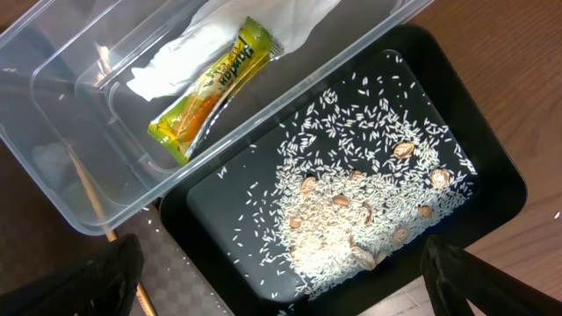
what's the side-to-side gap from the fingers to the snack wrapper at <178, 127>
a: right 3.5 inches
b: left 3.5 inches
b
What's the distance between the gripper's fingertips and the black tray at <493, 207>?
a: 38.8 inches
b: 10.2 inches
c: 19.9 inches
b
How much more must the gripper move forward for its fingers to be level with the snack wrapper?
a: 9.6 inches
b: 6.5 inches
b
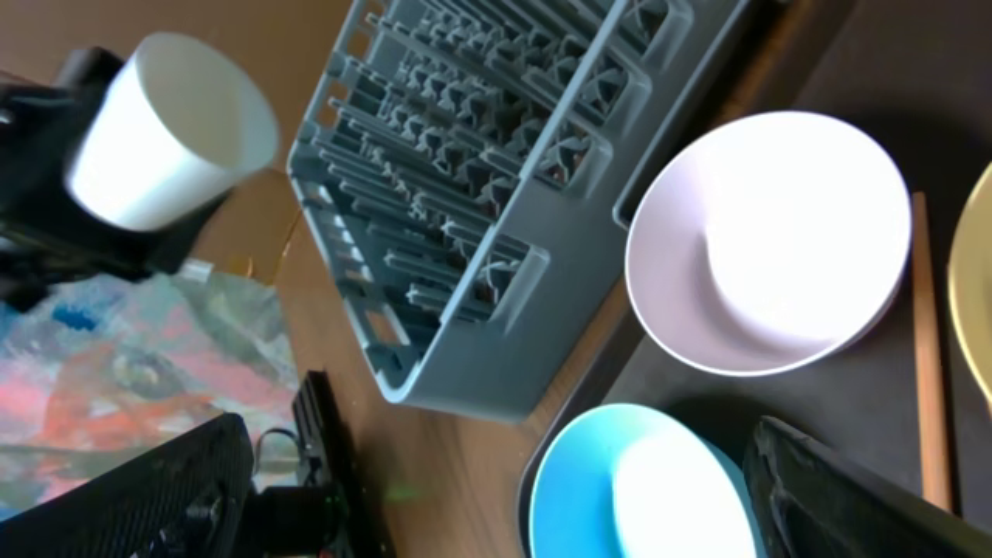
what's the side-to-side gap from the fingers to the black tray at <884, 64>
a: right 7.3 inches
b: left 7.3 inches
a
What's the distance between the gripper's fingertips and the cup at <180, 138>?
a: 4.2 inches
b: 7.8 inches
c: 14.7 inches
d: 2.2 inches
b
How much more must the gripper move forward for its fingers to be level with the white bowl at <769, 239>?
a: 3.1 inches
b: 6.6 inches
b
